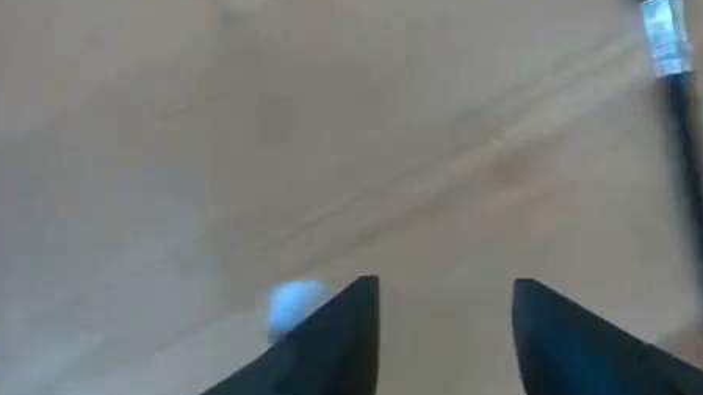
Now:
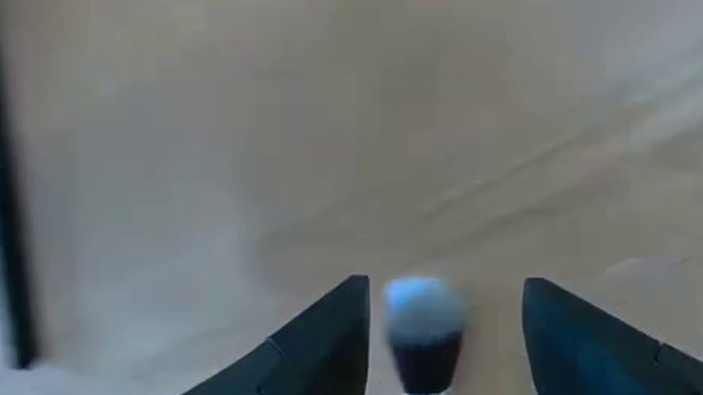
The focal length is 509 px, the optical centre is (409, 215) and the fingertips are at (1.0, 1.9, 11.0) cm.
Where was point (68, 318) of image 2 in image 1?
out of view
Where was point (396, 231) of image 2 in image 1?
[282, 244]
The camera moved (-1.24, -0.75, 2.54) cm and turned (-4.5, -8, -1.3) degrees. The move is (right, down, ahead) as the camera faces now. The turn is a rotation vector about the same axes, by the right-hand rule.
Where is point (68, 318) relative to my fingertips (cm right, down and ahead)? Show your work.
Match in image 1: out of view, so can't triangulate
Estimated depth ≈ 12.6 cm
Right of the camera ≈ -8.6 cm
Down from the camera ≈ 2.6 cm
Offset = (right, down, depth) - fingertips = (-8.6, 2.6, 12.6) - (1.0, 1.9, 11.0) = (-9.6, 0.7, 1.6) cm
Between the fingers? no
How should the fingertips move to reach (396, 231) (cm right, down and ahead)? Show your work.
Match in image 1: (282, 244)
Lens distortion: small
With the camera's turn undone = (282, 244) rotated by (4.5, 8, 1.3) degrees = (355, 202)
Parallax in x = 355 - 396 = -41 px
Pixels from centre = 355 - 409 = -54 px
Depth = (focal length × move right - pixels from centre × move ahead) / parallax = (509 × (-1.24) - (-54) × 2.54) / (-41) = (-631.16 - (-137.16)) / (-41) = -494 / (-41) = 12.0 cm
Right of the camera = (x - centre x) × depth / focal length = (396 - 409) × 12.0 / 509 = -0.3 cm
Down from the camera = (y - centre y) × depth / focal length = (231 - 215) × 12.0 / 509 = 0.4 cm
Offset = (right, down, depth) - fingertips = (-0.3, 0.4, 12.0) - (1.0, 1.9, 11.0) = (-1.3, -1.5, 1.0) cm
Between the fingers? no
